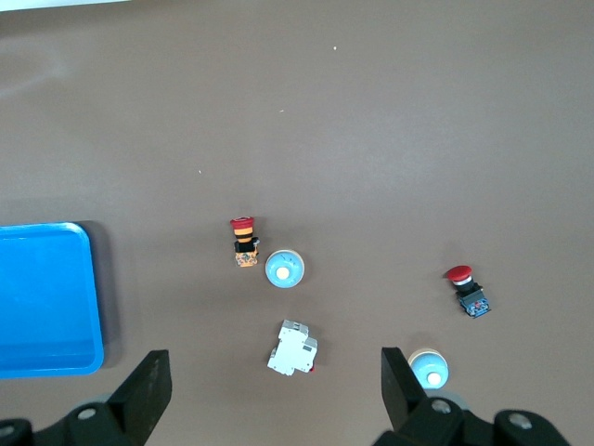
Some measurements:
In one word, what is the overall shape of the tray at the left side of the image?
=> Rectangular
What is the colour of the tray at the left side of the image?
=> Bright blue
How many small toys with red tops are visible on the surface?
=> Two
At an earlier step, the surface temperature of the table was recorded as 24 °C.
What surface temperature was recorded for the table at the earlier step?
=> 24 °C
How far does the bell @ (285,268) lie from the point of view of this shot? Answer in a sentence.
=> I'd estimate 57.2cm.
